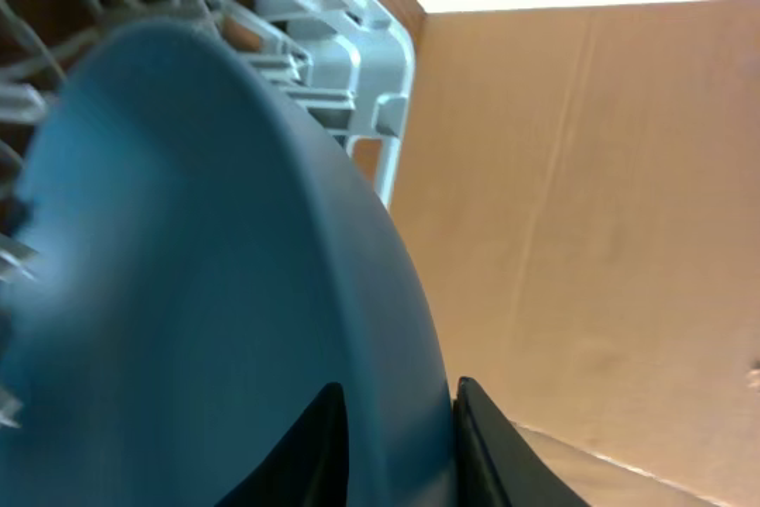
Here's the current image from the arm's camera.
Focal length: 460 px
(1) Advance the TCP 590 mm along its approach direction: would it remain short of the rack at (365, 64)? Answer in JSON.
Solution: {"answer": false}
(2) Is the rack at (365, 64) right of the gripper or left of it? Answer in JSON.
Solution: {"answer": "left"}
